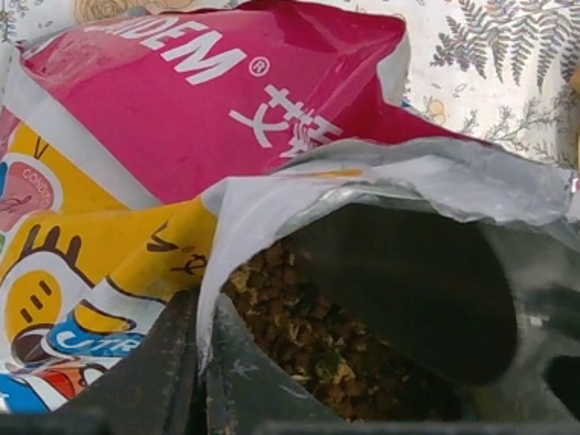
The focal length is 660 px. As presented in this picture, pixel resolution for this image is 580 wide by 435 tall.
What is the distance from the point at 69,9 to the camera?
1.171 ft

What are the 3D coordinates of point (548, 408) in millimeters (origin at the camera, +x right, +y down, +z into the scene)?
(77, 58, 208)

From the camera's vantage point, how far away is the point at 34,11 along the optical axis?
35.1cm

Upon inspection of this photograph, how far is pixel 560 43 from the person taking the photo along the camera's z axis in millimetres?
464

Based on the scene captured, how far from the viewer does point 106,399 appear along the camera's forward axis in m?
0.083

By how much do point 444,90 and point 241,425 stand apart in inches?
15.42

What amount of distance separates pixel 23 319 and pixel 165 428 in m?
0.115

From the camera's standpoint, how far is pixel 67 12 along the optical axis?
0.357 m

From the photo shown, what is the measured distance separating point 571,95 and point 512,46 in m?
0.057

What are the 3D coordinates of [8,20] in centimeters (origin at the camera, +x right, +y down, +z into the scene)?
(-15.5, -10.9, 34.6)

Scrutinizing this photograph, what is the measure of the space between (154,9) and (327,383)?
0.770ft

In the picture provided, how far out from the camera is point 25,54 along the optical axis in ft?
1.129

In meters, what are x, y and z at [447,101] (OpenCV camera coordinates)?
(0.100, -0.075, 0.440)

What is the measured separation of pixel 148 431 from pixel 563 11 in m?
0.467

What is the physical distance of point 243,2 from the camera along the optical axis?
1.278 ft

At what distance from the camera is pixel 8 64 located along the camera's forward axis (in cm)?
34.7

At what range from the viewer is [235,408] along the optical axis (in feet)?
0.269
